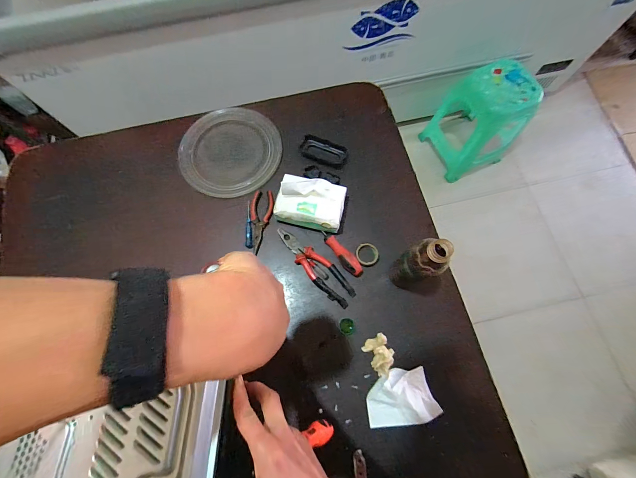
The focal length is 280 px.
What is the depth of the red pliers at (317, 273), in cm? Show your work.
Edge pixels: (278, 232), (346, 301)
Real size across the view ≈ 20.4 cm
Size in the image = √((346 - 278)² + (301 - 232)²) = 97 px
Depth = focal length · real size / size in the image = 280 · 20.4 / 97 = 58.9 cm
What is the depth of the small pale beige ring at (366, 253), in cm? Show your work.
Edge pixels: (355, 255), (379, 255)
Real size across the view ≈ 5.1 cm
Size in the image = 379 - 355 = 24 px
Depth = focal length · real size / size in the image = 280 · 5.1 / 24 = 59.5 cm
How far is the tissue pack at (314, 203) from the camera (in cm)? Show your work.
Edge pixels: (277, 194), (344, 209)
Real size across the view ≈ 14.3 cm
Size in the image = √((344 - 277)² + (209 - 194)²) = 69 px
Depth = focal length · real size / size in the image = 280 · 14.3 / 69 = 58.0 cm
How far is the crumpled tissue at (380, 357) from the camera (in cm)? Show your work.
Edge pixels: (366, 339), (387, 375)
Real size across the view ≈ 7.8 cm
Size in the image = √((387 - 366)² + (375 - 339)²) = 42 px
Depth = focal length · real size / size in the image = 280 · 7.8 / 42 = 52.0 cm
